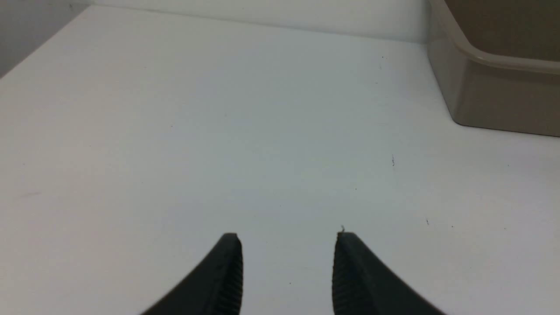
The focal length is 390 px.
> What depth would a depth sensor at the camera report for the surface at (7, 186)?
Around 291 mm.
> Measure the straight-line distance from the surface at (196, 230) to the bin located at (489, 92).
Around 286 mm.
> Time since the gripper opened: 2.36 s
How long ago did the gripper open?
2.36 s
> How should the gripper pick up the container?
Pinch its rim gently with one finger on each side of the wall, and lift it slowly while keeping it level.
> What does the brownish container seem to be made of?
Probably plastic
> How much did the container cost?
The photo can't show what the container cost.
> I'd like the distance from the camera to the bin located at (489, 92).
Around 362 mm.
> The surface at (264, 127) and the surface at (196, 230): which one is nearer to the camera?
The surface at (196, 230).
